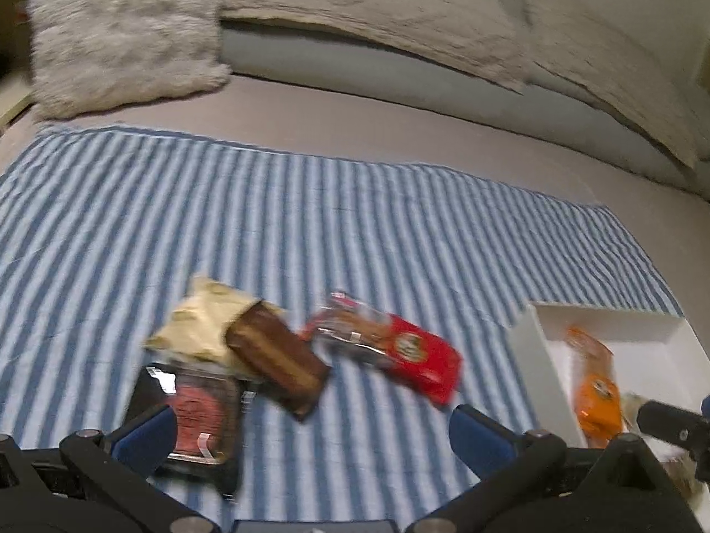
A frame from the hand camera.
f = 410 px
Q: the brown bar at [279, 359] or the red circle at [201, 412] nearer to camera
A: red circle
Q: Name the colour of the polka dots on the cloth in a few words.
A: It has stripes, not polka dots.
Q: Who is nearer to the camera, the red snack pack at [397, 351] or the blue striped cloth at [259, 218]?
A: red snack pack
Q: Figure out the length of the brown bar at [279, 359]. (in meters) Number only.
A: 0.083
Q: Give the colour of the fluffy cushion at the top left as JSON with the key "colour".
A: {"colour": "cream"}
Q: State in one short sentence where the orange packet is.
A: The orange packet is in the white box on the right.
